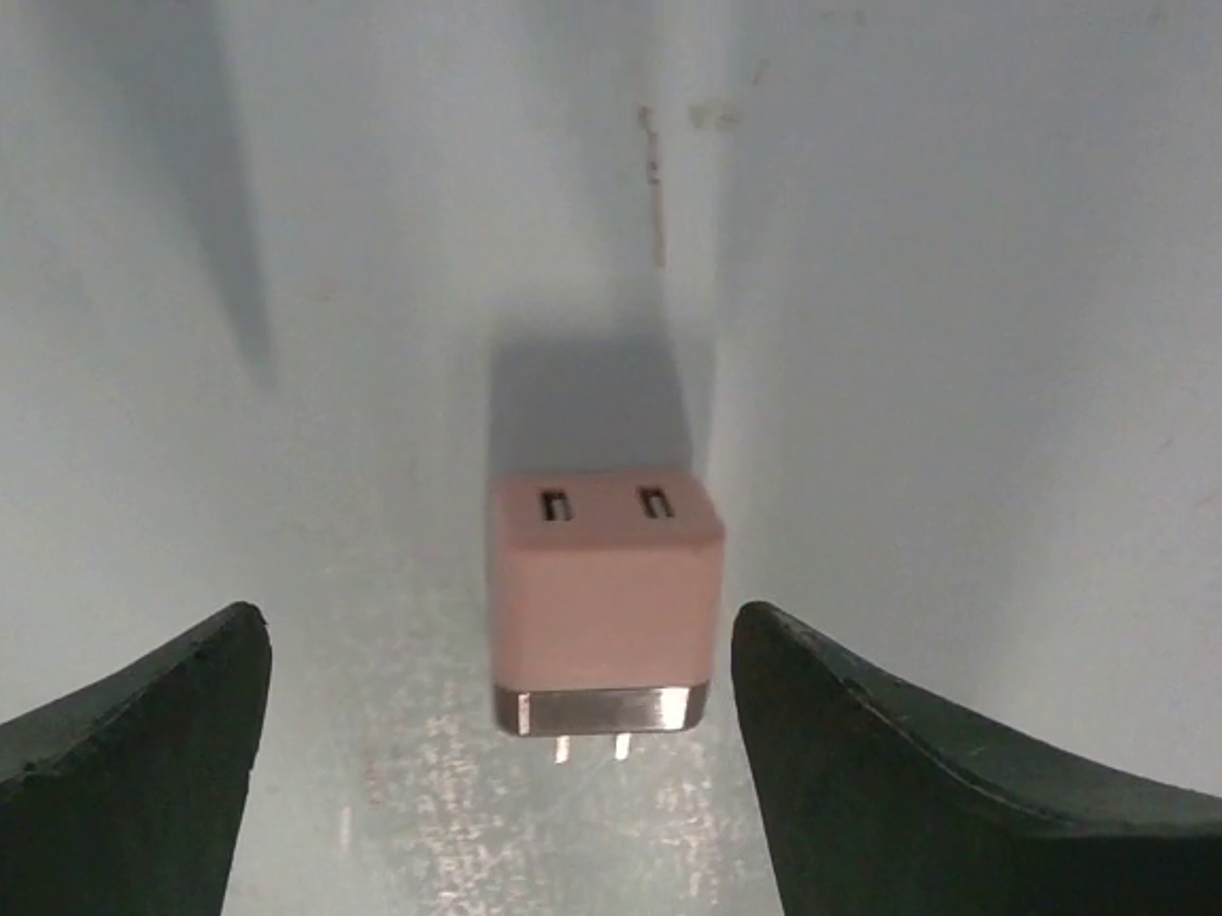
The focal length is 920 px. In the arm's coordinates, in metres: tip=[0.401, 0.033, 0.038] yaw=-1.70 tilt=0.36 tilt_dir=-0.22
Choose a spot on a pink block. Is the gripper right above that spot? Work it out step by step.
Pink block: pixel (608, 540)
Going straight down, the gripper lands at: (494, 577)
Error right in the image ~ 0.019 m
Error up in the image ~ 0.007 m
Image right, in the arm's axes = (cos(yaw), sin(yaw)) = (cos(-1.70), sin(-1.70)) = (-0.129, -0.992)
Image up, in the arm's axes = (-sin(yaw), cos(yaw)) = (0.992, -0.129)
Move = error right * image right + error up * image up = 0.019 * (-0.129, -0.992) + 0.007 * (0.992, -0.129) = (0.004, -0.020) m
Target = tip + move = (0.401, 0.033) + (0.004, -0.020) = (0.405, 0.013) m
Length of the move = sqrt(0.004**2 + (-0.020)**2) = 0.02040 m
Lined up (within 0.02 m)? 0.02040 >= 0.02, so no
